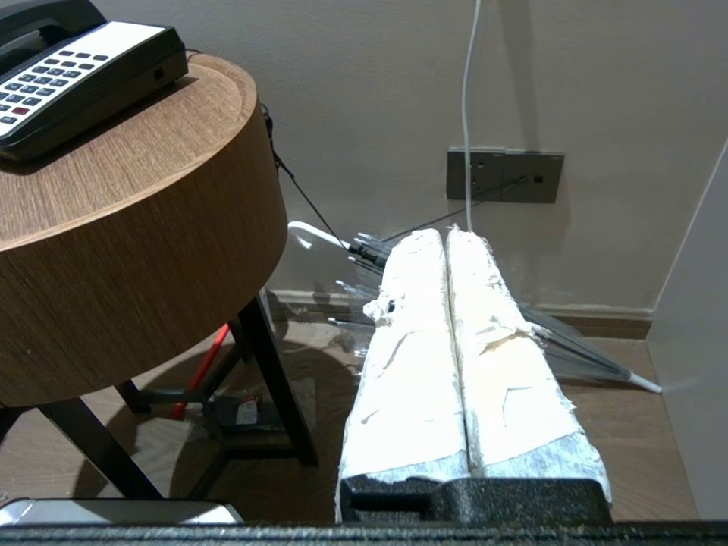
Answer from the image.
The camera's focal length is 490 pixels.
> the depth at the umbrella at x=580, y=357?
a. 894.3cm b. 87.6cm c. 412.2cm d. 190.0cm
b. 87.6cm
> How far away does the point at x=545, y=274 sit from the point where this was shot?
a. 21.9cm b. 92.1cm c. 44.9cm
b. 92.1cm
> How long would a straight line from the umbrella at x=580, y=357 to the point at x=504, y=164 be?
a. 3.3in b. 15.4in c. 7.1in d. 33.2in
b. 15.4in
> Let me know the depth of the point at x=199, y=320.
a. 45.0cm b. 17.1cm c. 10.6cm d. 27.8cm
a. 45.0cm
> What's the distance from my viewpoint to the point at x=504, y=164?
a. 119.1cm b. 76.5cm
b. 76.5cm
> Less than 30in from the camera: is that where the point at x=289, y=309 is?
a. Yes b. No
b. No
